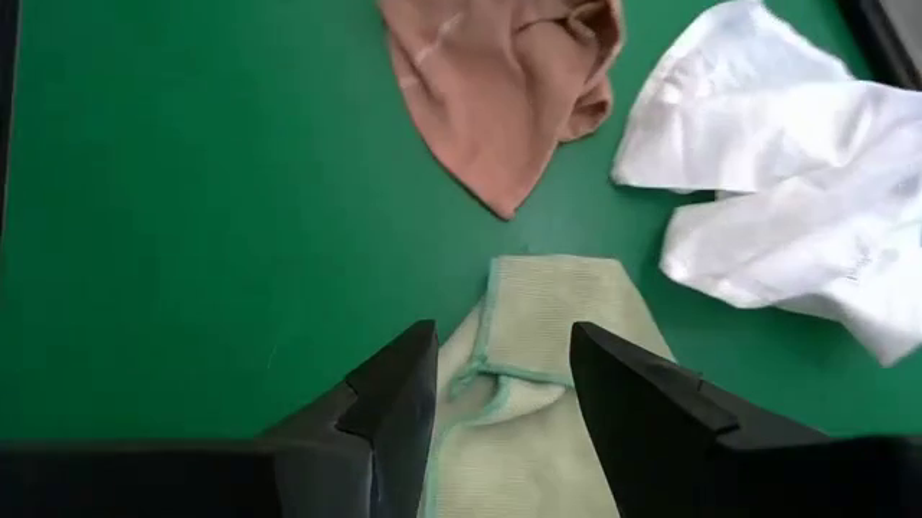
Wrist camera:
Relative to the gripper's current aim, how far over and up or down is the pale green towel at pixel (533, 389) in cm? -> right 2.9 cm, down 10.8 cm
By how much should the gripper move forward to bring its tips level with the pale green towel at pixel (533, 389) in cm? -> ~13.0 cm
